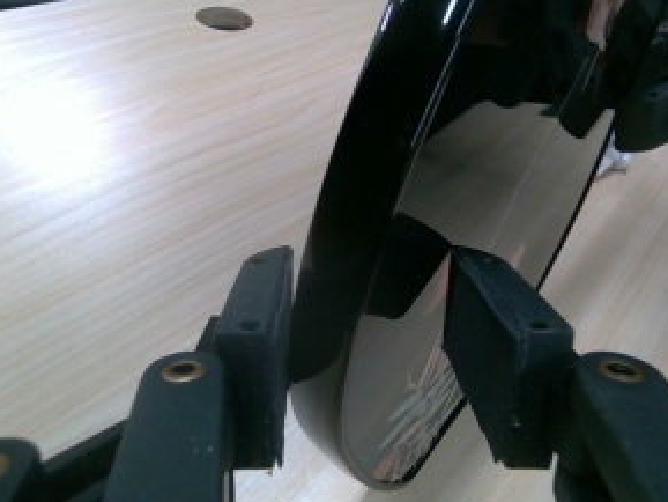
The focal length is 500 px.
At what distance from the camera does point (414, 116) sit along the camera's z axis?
0.248 feet

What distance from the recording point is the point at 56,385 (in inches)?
7.62

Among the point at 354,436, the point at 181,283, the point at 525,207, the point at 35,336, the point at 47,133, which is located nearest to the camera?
the point at 354,436

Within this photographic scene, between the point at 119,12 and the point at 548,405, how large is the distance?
0.459 metres

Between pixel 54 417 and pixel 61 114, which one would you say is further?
pixel 61 114

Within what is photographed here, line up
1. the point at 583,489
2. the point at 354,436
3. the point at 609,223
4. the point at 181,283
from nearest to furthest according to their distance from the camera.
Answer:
the point at 583,489
the point at 354,436
the point at 181,283
the point at 609,223

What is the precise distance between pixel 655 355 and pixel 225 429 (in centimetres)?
27.6

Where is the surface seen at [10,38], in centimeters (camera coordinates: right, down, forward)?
(-23.7, -15.5, 36.0)

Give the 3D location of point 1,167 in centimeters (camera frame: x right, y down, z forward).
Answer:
(-18.3, -4.6, 26.9)

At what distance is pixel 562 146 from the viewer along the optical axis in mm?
175

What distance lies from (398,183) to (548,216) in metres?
0.142

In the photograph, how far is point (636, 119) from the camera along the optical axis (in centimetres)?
19.5

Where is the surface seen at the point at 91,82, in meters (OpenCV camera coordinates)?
(-0.167, -0.116, 0.340)

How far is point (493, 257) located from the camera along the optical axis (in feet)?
0.330

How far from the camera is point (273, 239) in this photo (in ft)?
0.885

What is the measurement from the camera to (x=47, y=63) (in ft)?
1.133

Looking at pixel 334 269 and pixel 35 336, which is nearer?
pixel 334 269

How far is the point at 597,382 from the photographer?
0.067m

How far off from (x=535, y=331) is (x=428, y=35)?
4.6cm

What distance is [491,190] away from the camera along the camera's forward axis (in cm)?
12.6

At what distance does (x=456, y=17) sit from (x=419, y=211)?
31mm

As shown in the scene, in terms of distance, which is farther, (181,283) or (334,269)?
(181,283)

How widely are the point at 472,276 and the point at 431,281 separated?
20mm
